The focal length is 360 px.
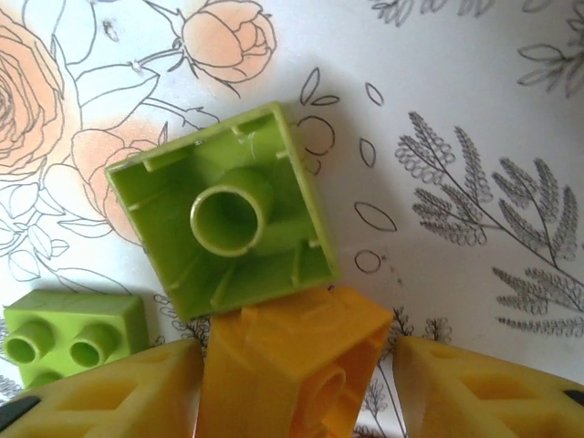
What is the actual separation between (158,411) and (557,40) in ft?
0.344

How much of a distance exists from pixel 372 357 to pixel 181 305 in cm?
4.2

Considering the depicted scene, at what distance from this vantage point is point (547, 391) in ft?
0.205

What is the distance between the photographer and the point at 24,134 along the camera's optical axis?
82 mm

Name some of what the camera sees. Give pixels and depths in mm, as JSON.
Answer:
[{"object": "upside-down green lego", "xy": [224, 224], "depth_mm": 70}, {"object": "orange lego", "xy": [292, 365], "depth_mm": 56}]

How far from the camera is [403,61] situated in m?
0.071

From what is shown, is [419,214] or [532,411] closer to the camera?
[532,411]

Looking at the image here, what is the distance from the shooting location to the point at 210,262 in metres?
0.077

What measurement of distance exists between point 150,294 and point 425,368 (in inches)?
2.73

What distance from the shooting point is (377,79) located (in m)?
0.073

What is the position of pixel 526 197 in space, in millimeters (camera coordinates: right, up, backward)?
(51, 5, -78)

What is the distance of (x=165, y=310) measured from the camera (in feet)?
0.309

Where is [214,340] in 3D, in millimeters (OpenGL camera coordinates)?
(-15, -22, -65)

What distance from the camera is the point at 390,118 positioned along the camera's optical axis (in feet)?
0.246

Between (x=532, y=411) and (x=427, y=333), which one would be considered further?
(x=427, y=333)

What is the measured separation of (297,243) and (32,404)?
5.5cm

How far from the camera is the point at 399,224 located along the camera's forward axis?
0.269 feet
